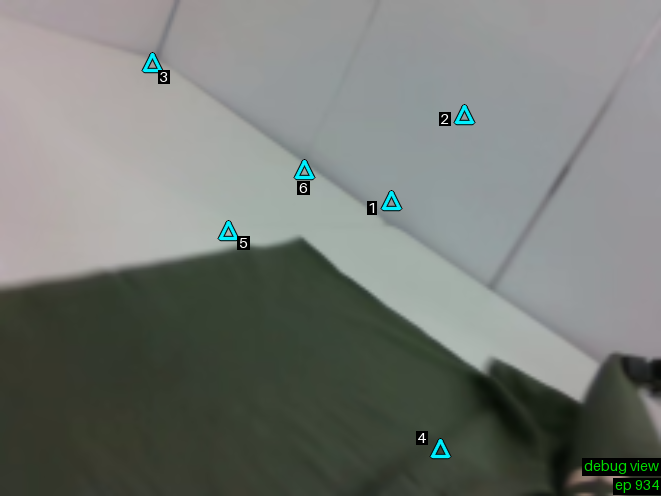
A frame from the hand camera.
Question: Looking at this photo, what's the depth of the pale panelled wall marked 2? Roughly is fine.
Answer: Approximately 92 cm

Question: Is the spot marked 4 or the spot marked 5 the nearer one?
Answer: The spot marked 4

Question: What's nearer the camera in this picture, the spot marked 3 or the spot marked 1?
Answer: The spot marked 1

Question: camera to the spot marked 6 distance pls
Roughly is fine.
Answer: Approximately 102 cm

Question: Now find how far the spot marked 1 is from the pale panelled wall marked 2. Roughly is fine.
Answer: Approximately 17 cm

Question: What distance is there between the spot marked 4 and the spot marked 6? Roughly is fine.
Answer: Approximately 64 cm

